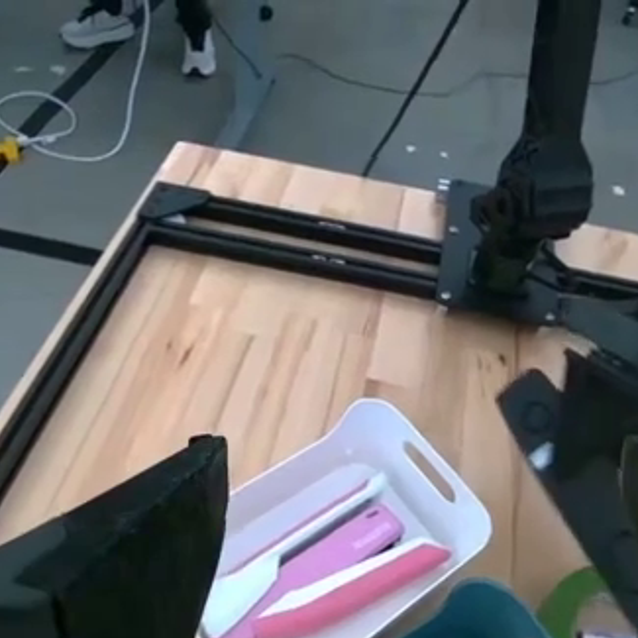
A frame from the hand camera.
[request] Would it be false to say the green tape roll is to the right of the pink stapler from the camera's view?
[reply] no
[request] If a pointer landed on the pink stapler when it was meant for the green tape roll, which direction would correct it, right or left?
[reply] right
